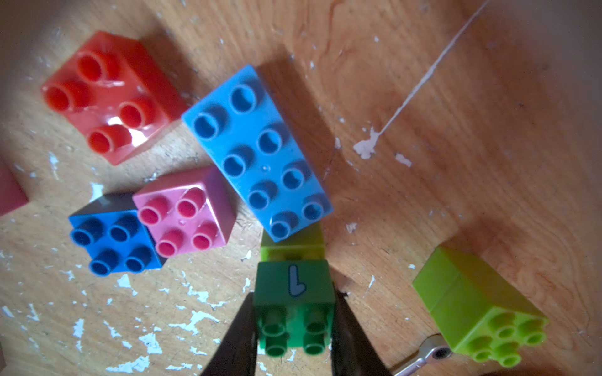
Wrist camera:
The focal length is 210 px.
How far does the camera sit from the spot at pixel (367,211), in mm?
115
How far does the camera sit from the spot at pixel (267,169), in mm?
85
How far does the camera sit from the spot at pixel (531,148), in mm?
104
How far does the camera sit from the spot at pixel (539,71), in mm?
91
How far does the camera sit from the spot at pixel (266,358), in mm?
165
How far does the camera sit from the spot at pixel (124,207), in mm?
94
